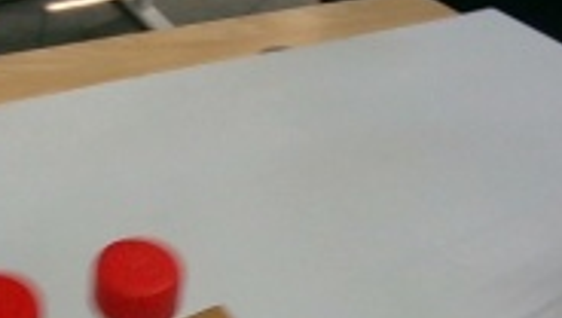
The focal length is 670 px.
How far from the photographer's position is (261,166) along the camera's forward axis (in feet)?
1.36

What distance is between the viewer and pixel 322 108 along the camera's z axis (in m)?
0.49

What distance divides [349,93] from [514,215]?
0.15 m

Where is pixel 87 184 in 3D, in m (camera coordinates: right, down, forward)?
(-0.111, 0.015, 0.369)

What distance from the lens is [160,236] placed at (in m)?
0.34

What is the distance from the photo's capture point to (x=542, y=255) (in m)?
0.40

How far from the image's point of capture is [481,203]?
0.43m

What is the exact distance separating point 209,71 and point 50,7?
1580 millimetres

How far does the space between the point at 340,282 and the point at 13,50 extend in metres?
1.56

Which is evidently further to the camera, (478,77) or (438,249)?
(478,77)

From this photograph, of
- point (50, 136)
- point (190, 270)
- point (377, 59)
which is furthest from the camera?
point (377, 59)

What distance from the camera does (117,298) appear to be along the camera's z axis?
0.462 ft

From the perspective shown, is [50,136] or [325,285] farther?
[50,136]

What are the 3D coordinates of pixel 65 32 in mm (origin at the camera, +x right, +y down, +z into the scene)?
(-593, -347, 1812)

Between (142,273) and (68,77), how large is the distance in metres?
0.38

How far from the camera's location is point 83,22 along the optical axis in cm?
186.3

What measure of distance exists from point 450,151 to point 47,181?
0.882 ft

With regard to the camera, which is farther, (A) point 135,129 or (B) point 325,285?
(A) point 135,129

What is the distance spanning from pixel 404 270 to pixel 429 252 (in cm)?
2.5

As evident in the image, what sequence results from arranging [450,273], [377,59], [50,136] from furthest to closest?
1. [377,59]
2. [50,136]
3. [450,273]

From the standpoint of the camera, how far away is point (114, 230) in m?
0.34

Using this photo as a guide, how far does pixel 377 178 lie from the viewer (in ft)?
1.40

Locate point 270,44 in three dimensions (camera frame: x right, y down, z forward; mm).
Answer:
(-11, -100, 600)
